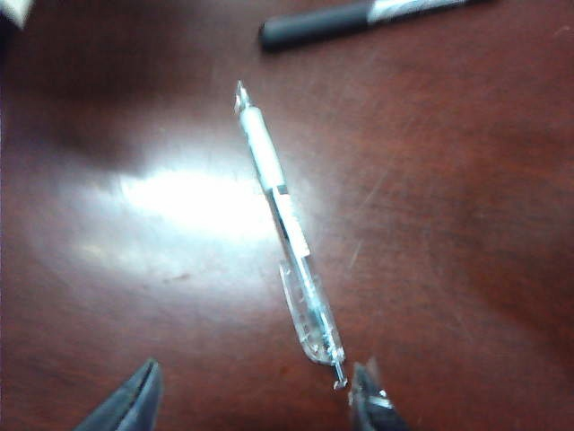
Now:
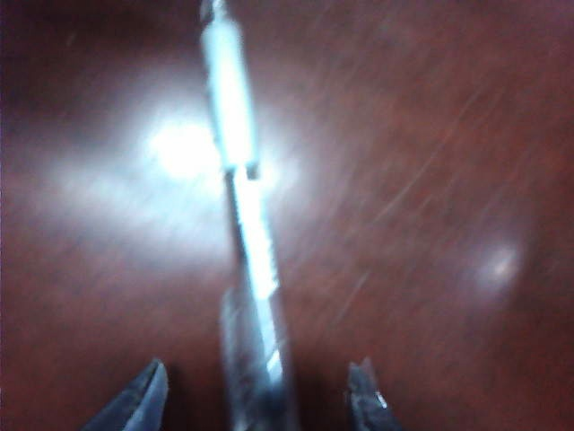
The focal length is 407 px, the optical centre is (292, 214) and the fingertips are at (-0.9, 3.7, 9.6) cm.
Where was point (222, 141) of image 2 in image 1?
[261, 176]
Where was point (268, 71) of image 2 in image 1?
[280, 129]
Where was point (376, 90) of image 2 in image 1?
[348, 129]
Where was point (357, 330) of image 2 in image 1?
[362, 273]
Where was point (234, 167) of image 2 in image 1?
[271, 189]
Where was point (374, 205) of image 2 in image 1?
[359, 197]
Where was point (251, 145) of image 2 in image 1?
[279, 174]
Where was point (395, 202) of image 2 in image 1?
[371, 194]
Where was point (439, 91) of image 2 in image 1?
[387, 123]
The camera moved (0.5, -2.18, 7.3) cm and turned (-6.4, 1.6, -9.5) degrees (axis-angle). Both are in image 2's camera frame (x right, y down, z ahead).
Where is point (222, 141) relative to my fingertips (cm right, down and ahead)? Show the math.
In image 1: (261, 176)
Lens distortion: small
Without the rotation = (261, 176) rotated by (6.4, -1.6, 9.5) degrees = (260, 124)
Parallax in x = 260 - 222 = 38 px
Pixels from centre = 260 - 292 = -32 px
Depth = (focal length * move right - pixels from centre * move ahead) / parallax = (407 * 0.5 - (-32) * 7.3) / 38 = (203.5 - (-233.6)) / 38 = 437.1 / 38 = 11.5 cm
Right of the camera = (x - centre x) * depth / focal length = (222 - 292) * 11.5 / 407 = -2.0 cm
Down from the camera = (y - centre y) * depth / focal length = (141 - 214) * 11.5 / 407 = -2.1 cm
Offset = (right, down, depth) - fingertips = (-2.0, -2.1, 11.5) - (-0.9, 3.7, 9.6) = (-1.1, -5.8, 1.9) cm
If I closed now, would that point be between the fingertips? no
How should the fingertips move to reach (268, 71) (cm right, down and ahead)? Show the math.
In image 1: (280, 129)
Lens distortion: small
Without the rotation = (280, 129) rotated by (6.4, -1.6, 9.5) degrees = (287, 79)
Parallax in x = 287 - 268 = 19 px
Pixels from centre = 287 - 292 = -5 px
Depth = (focal length * move right - pixels from centre * move ahead) / parallax = (407 * 0.5 - (-5) * 7.3) / 19 = (203.5 - (-36.5)) / 19 = 240 / 19 = 12.6 cm
Right of the camera = (x - centre x) * depth / focal length = (268 - 292) * 12.6 / 407 = -0.7 cm
Down from the camera = (y - centre y) * depth / focal length = (71 - 214) * 12.6 / 407 = -4.4 cm
Offset = (right, down, depth) - fingertips = (-0.7, -4.4, 12.6) - (-0.9, 3.7, 9.6) = (0.2, -8.1, 3.0) cm
If I closed now, would that point be between the fingertips? no
